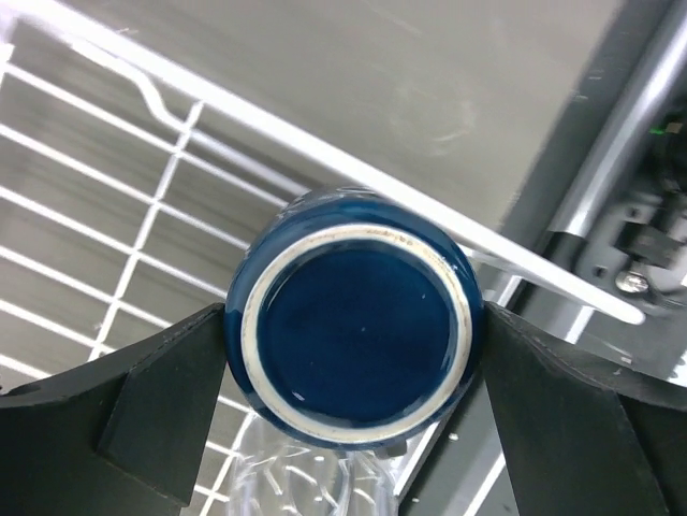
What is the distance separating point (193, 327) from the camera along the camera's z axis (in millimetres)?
119

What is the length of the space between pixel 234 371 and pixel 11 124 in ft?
0.691

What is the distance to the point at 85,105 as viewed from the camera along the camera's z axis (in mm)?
229

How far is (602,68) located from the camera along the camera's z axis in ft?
0.810

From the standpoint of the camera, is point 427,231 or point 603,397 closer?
point 603,397

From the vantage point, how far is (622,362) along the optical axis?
0.885ft

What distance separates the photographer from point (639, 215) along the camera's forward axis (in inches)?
9.91

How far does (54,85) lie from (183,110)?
7.0 cm

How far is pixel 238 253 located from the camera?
249mm

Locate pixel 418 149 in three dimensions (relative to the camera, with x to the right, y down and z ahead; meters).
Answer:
(0.040, -0.064, 0.245)

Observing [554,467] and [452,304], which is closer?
[554,467]

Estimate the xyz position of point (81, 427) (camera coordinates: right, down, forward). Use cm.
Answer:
(-4.5, 2.8, 6.9)

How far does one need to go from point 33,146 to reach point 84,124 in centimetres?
3.1

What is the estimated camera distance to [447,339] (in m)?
0.127

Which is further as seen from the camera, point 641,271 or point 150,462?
point 641,271

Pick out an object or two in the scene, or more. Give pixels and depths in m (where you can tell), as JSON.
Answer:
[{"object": "dish rack", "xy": [322, 149]}, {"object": "dark navy mug", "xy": [361, 355], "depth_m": 0.128}, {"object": "clear glass tumbler", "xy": [291, 484]}]

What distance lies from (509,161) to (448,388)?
0.553 feet

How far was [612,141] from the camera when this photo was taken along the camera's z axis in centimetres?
25.4
